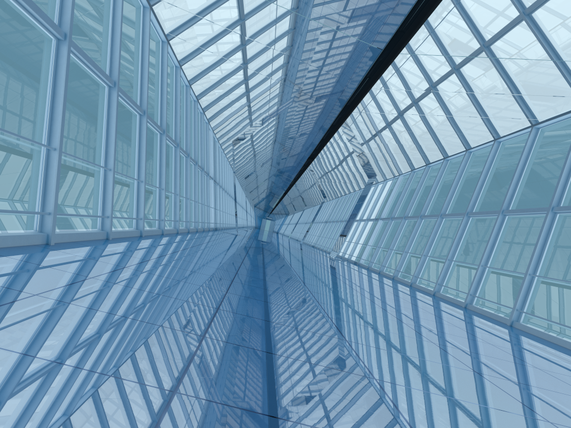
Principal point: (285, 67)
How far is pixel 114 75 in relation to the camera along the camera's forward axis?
24.8ft

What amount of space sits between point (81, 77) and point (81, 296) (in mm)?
31420

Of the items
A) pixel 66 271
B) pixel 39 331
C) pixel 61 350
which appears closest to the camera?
pixel 61 350

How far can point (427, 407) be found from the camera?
7.88ft

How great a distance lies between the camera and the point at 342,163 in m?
19.7

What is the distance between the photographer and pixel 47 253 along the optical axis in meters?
4.30

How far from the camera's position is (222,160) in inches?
922

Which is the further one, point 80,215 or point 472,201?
point 472,201

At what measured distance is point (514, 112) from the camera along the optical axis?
10.6 metres

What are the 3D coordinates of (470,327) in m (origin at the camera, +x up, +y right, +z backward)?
(-3.63, 2.57, -6.56)

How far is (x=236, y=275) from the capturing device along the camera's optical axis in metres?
6.11

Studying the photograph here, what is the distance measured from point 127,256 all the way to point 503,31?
18.0 ft

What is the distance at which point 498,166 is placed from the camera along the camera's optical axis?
34.3 metres

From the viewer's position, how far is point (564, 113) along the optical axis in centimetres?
1054

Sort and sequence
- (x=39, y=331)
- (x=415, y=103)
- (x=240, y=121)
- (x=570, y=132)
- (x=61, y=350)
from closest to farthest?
1. (x=61, y=350)
2. (x=39, y=331)
3. (x=415, y=103)
4. (x=240, y=121)
5. (x=570, y=132)

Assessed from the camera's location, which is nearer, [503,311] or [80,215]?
[80,215]

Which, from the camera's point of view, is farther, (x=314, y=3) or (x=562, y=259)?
(x=562, y=259)

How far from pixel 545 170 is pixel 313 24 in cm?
3478

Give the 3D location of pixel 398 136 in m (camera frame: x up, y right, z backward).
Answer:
(-1.99, 3.26, -13.58)

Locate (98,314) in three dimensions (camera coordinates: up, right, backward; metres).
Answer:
(-1.39, -1.06, -2.66)

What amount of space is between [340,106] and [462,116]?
2.91 m

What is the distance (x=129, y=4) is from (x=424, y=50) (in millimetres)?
32443

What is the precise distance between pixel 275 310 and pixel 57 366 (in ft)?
8.89
